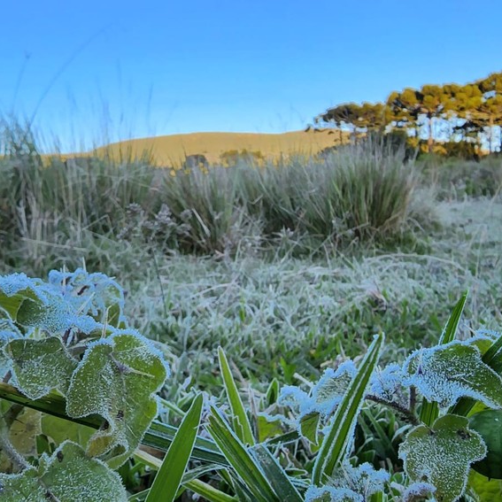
- How long do you think the frost-covered leaf @ 117,390 is?
- 47mm
- How broad is the green leaf @ 344,416?
- 9mm
